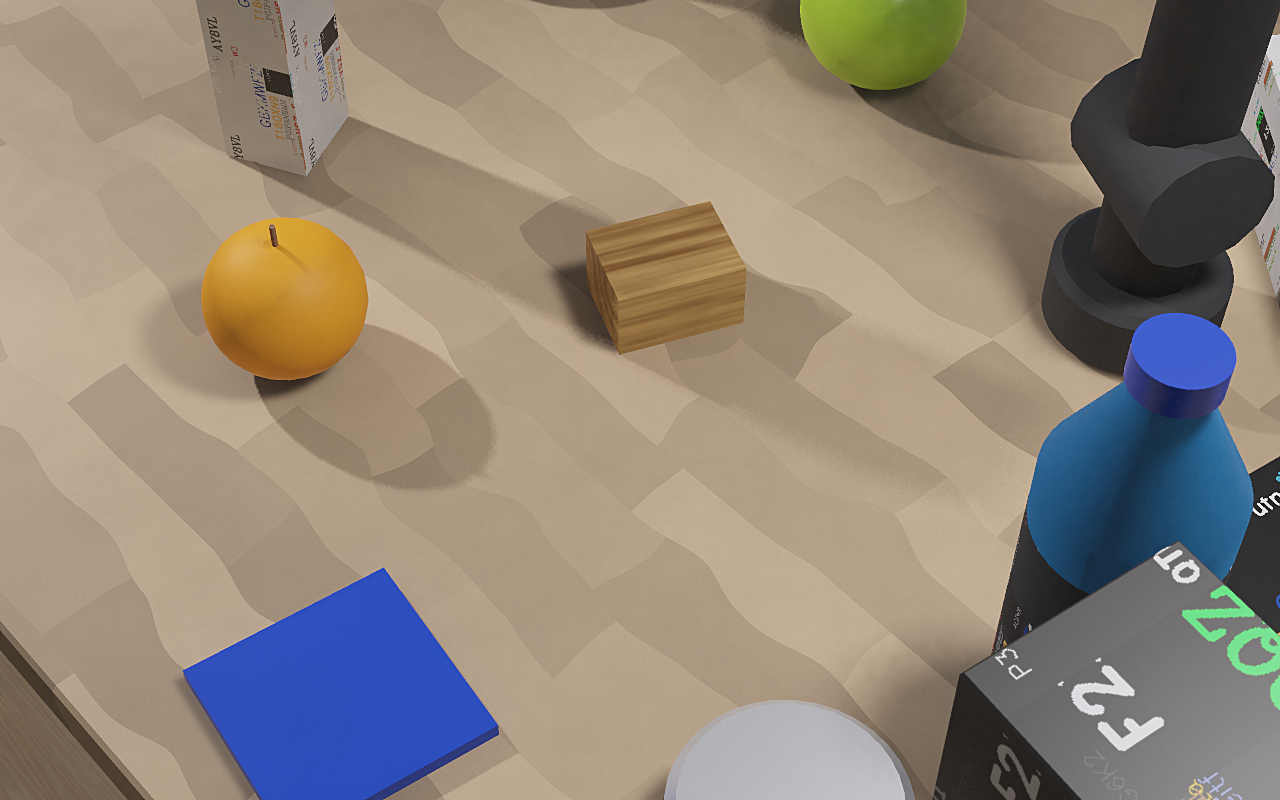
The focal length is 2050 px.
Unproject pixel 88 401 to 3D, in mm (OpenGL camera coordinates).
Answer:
(-228, -1, -848)

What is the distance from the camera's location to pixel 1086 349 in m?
0.853

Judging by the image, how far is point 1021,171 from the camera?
94.0 centimetres

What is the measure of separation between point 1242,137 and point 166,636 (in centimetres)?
45.1

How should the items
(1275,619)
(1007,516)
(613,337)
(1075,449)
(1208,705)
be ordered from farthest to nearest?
(613,337) > (1007,516) > (1275,619) > (1075,449) > (1208,705)

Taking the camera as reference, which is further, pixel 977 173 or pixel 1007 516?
pixel 977 173

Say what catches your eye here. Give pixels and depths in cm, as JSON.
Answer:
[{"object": "block", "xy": [665, 277], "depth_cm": 84.9}]

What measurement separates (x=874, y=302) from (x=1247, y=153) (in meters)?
0.176

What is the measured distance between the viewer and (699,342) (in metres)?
0.870

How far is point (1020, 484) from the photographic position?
82.0 centimetres

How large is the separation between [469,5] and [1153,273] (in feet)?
1.233

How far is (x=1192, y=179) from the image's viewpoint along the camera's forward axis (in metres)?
0.775

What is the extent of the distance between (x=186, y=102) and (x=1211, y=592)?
610 mm

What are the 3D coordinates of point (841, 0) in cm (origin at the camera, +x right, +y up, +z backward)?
(9.1, 18.1, -92.9)

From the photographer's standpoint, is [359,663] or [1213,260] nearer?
[359,663]

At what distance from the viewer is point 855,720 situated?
71.0 centimetres

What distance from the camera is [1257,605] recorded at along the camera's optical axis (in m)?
0.749

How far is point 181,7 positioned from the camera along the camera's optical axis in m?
1.016
